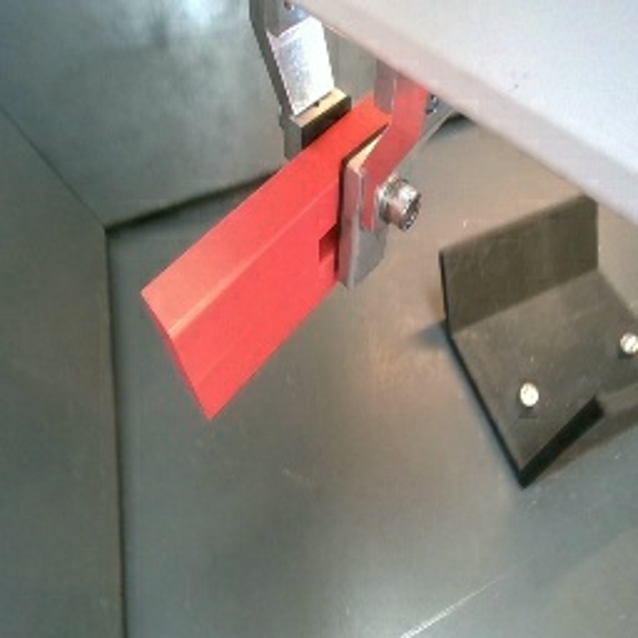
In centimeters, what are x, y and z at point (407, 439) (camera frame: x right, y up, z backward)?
(5.5, -5.1, -22.4)

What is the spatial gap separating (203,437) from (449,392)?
0.486ft

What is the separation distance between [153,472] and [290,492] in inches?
3.03

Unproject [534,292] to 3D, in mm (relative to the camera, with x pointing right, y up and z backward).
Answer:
(149, 14, -258)

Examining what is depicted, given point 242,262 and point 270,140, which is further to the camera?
point 270,140

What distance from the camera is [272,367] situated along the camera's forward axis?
0.803 feet

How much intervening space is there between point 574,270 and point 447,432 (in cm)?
13.1

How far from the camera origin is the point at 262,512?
0.679 feet

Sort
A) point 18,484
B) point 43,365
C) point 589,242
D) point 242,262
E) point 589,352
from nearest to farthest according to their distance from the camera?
point 242,262 < point 18,484 < point 43,365 < point 589,352 < point 589,242

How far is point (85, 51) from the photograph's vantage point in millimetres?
267

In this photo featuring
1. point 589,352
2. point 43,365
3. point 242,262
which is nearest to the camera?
point 242,262

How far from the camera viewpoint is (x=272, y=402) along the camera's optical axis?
0.769 ft

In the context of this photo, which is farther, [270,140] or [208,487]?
[270,140]

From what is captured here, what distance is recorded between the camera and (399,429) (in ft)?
0.743

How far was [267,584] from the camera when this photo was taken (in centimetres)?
19.2

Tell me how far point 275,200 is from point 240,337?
3.6cm

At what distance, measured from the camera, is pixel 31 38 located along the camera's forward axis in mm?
259

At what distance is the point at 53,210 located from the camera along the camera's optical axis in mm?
253

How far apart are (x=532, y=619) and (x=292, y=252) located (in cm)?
17.6

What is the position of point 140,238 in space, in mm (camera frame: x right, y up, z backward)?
(-128, 47, -291)

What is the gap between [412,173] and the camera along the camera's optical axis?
32.3 centimetres

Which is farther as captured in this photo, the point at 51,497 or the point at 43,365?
the point at 43,365

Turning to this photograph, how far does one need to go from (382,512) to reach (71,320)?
0.196m
